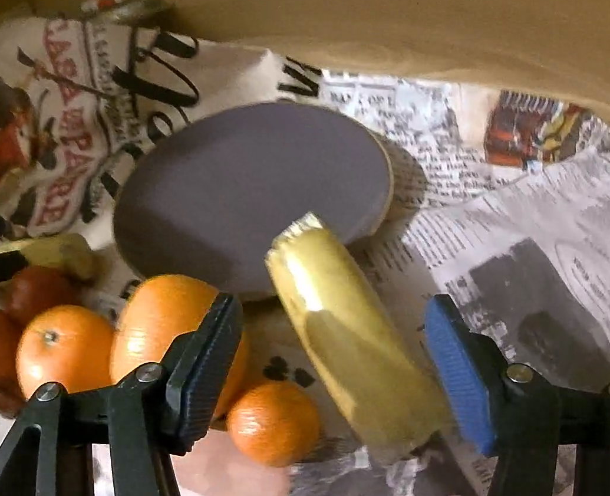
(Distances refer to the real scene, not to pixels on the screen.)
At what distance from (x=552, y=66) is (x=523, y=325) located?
0.776 feet

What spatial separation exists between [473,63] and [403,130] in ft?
0.303

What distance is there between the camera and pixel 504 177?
252 mm

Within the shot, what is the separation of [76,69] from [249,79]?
171 mm

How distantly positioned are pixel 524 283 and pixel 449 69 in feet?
0.686

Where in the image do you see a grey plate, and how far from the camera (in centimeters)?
[248,200], 24.8 centimeters

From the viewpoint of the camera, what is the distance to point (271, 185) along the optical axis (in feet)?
0.834

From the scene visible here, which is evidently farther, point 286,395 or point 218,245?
point 218,245

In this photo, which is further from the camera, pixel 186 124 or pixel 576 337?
pixel 186 124

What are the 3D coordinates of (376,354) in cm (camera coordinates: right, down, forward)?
(2.6, 4.0, 13.0)

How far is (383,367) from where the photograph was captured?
0.420 ft

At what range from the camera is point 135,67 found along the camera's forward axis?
0.878 ft

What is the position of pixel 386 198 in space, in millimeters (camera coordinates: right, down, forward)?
(49, -30, 215)

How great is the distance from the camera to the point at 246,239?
0.223 meters

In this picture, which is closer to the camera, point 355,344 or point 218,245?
point 355,344

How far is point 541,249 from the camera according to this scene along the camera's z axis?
0.194 m

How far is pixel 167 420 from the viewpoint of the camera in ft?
0.224

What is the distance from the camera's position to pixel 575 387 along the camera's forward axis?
0.138 metres
